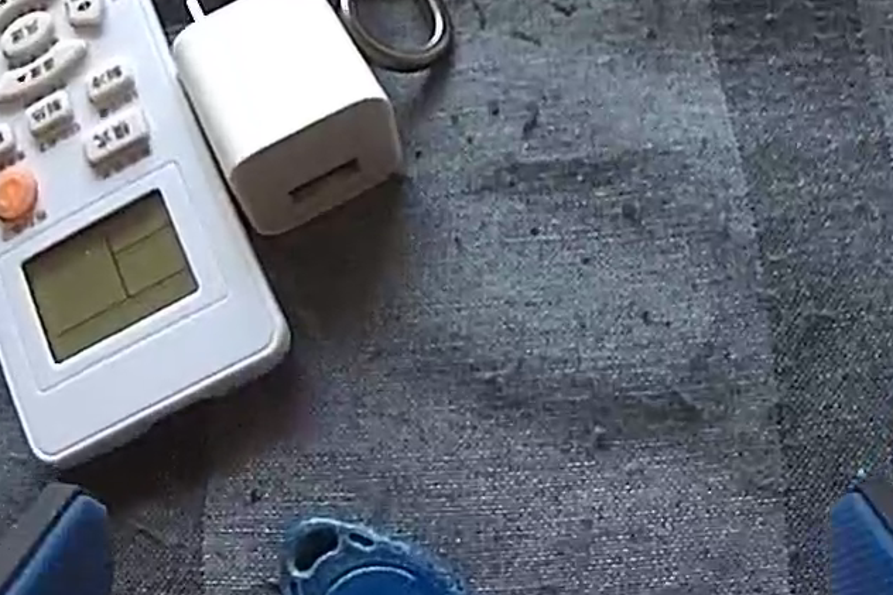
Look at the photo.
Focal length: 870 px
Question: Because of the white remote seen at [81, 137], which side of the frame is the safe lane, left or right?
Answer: right

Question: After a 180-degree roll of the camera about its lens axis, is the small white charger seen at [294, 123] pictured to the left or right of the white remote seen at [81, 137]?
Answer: left

